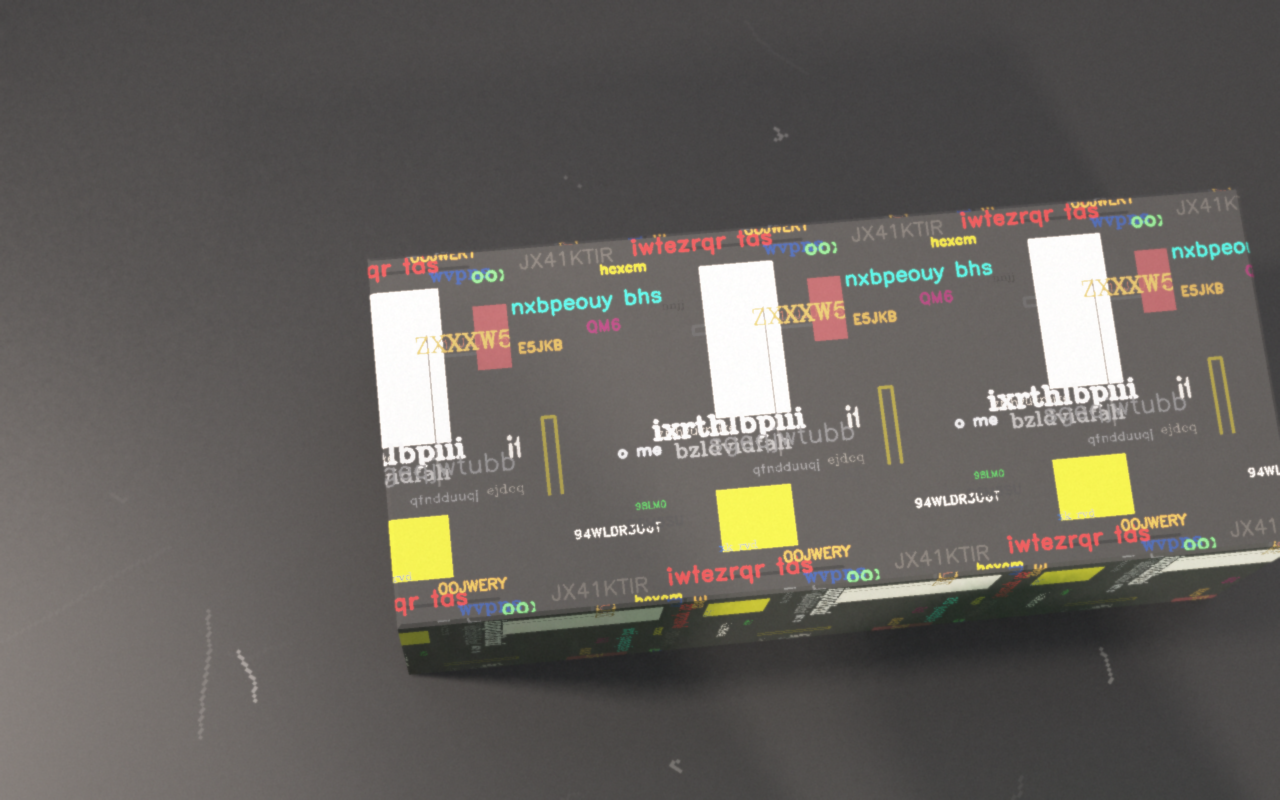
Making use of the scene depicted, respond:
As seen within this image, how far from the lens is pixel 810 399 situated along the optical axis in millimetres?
498

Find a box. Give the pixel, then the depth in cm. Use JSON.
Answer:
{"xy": [822, 427], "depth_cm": 49.6}

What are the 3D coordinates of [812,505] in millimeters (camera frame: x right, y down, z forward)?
(35, 21, 492)

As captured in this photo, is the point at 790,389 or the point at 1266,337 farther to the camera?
the point at 1266,337

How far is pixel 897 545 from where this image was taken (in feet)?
1.611

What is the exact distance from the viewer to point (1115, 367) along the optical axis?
503 millimetres

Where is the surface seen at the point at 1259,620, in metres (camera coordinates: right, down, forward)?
(0.142, 0.051, 0.558)

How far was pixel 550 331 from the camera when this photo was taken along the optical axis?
49.8cm

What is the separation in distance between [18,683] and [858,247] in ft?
0.684

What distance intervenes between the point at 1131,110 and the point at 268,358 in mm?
215

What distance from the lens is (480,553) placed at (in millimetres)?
486

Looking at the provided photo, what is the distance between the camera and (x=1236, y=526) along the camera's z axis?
1.627 ft

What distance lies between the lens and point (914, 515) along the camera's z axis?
493mm

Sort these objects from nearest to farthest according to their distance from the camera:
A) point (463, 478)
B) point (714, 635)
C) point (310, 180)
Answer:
point (463, 478)
point (714, 635)
point (310, 180)

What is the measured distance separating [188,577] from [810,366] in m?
0.152

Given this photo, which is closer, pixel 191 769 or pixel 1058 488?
pixel 1058 488

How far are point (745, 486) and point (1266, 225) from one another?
0.168 meters

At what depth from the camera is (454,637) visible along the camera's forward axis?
499mm
